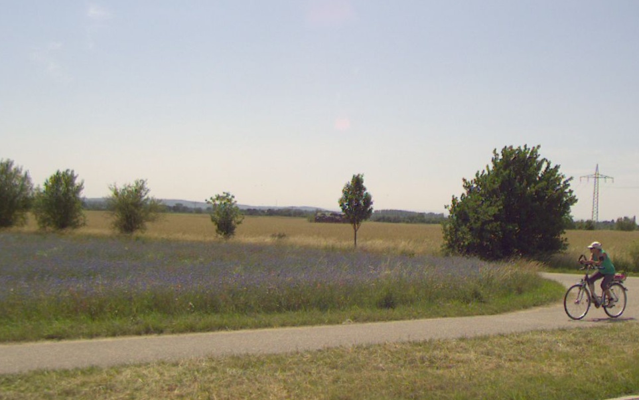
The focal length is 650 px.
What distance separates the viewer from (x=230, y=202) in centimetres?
4754

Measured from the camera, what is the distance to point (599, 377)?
647 cm

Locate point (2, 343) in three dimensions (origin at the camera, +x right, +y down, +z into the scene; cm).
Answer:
(-440, 192, 925)

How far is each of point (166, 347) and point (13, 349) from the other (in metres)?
1.92

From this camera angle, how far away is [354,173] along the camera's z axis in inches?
1661

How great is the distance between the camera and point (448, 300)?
14325 millimetres

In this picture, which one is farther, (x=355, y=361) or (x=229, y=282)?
(x=229, y=282)

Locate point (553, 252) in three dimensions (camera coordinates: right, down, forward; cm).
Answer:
(1290, 277, 3515)

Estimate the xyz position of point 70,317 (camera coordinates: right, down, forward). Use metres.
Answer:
(-3.97, 1.81, 10.61)

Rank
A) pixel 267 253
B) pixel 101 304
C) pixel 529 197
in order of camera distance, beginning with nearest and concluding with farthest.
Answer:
pixel 101 304
pixel 267 253
pixel 529 197

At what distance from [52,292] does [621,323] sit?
32.0 ft

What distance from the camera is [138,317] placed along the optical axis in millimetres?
10705

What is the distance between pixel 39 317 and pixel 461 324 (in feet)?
22.8

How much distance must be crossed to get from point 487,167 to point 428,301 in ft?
84.0

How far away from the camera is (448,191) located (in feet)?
129

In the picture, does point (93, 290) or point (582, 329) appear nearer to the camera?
point (582, 329)

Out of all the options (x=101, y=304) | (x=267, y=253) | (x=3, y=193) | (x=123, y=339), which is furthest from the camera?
(x=3, y=193)

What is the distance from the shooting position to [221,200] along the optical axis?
47.4 m

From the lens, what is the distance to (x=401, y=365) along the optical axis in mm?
7473

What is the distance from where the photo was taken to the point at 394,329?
1056cm

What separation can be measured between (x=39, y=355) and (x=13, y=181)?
172 feet

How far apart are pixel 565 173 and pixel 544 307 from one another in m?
24.7

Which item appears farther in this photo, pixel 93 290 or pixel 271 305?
pixel 271 305
